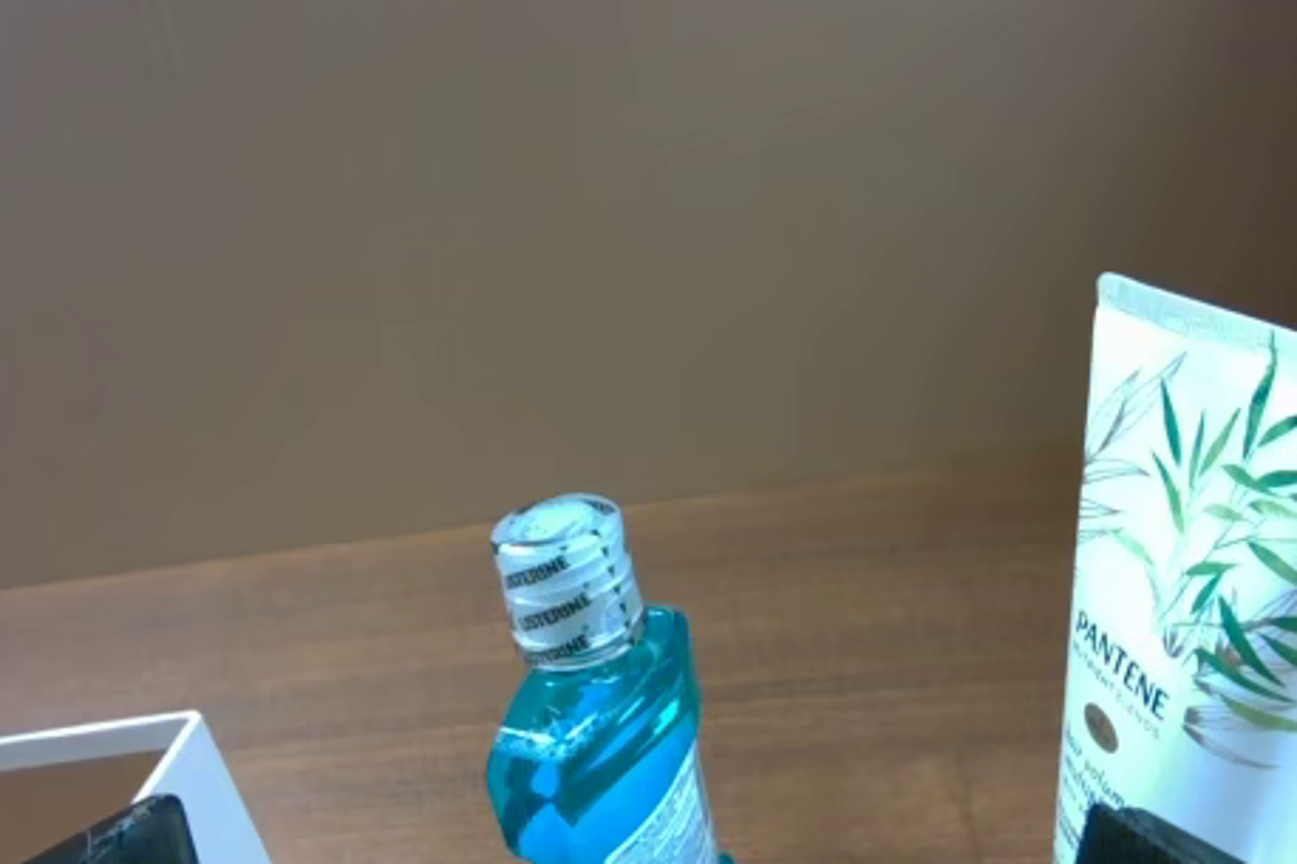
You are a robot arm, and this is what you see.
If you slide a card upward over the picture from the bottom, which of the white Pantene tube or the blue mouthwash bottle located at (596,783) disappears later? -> The white Pantene tube.
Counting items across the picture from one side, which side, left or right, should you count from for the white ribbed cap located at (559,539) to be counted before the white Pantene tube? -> Left.
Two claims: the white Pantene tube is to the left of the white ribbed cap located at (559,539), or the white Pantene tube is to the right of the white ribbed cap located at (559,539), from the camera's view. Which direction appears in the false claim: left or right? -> Left.
